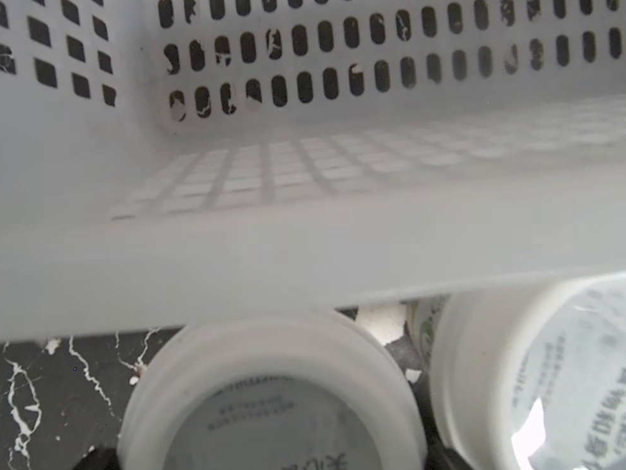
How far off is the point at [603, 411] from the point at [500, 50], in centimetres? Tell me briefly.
The point at [500, 50] and the point at [603, 411] are 11.2cm apart.
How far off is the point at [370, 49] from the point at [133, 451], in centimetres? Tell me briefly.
The point at [133, 451] and the point at [370, 49] are 13.6cm apart.
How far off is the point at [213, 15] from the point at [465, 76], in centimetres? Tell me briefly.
The point at [465, 76] and the point at [213, 15] are 9.3cm apart.
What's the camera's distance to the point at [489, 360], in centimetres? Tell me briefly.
The point at [489, 360] lies at roughly 9.4cm from the camera.
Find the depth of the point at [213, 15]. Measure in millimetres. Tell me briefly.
Along the camera's viewing axis, the point at [213, 15] is 152mm out.
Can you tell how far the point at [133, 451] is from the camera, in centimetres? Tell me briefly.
From the viewpoint of this photo, the point at [133, 451] is 8.3cm away.
